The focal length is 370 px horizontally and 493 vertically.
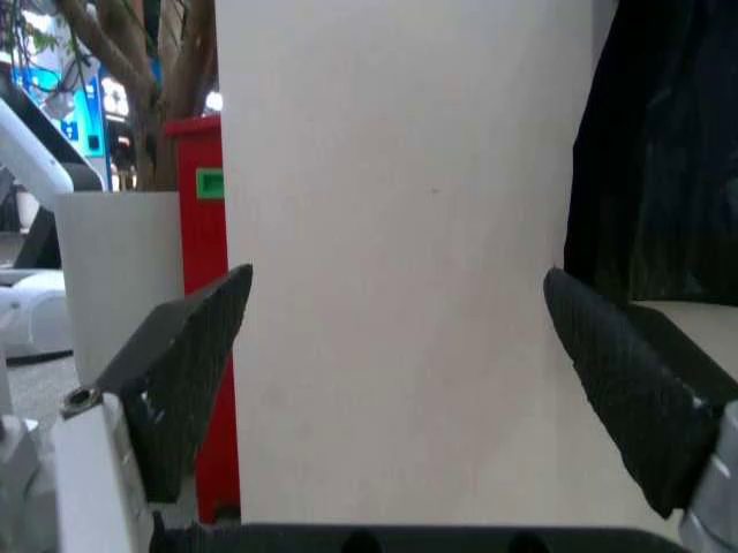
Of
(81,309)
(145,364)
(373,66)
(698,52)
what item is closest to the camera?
(145,364)

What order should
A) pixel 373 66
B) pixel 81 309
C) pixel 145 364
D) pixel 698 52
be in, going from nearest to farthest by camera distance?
pixel 145 364 → pixel 698 52 → pixel 373 66 → pixel 81 309

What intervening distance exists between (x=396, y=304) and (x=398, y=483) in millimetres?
186

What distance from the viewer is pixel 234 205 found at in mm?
485

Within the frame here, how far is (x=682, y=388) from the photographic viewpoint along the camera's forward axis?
73 millimetres

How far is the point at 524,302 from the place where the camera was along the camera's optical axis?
0.448 metres

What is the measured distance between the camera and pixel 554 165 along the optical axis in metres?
0.423

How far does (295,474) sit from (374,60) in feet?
1.388

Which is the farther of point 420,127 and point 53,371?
point 53,371

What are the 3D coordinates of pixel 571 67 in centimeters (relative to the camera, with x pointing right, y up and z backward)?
(22.2, 17.4, -40.7)

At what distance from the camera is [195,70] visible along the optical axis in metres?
0.804

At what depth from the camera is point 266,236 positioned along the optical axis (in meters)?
0.484

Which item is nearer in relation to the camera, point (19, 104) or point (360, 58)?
point (360, 58)

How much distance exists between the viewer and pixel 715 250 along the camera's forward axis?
14.66 inches

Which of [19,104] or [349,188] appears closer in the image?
[349,188]

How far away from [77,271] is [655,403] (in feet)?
2.918

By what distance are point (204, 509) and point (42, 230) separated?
1.275 metres

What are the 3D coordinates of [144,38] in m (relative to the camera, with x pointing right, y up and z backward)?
(-0.513, 0.414, -0.849)

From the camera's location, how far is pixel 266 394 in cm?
51.6

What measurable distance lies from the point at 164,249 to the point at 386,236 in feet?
1.619

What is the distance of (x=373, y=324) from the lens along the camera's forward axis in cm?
48.0

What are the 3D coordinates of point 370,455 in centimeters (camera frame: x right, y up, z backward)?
(0.4, -18.0, -50.6)

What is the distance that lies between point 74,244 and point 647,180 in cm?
90.0
